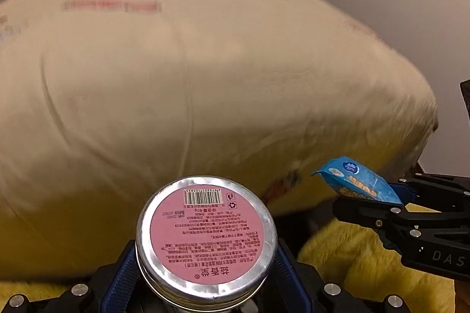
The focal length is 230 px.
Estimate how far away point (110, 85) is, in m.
0.130
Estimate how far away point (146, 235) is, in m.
0.099
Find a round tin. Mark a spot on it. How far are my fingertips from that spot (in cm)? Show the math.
Where the fingertips would meet: pixel (206, 244), depth ≈ 13.1 cm
Round tin: pixel (205, 243), depth ≈ 9.9 cm
Ahead = object depth - fingertip depth = 9.9 - 13.1 = -3.2 cm
Right of the fingertips ≈ 0.0 cm
Down from the fingertips ≈ -0.9 cm
Distance = √(ahead² + right² + down²) = √((-3.2)² + 0.0² + (-0.9)²) = 3.3 cm
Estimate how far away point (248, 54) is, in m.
0.162
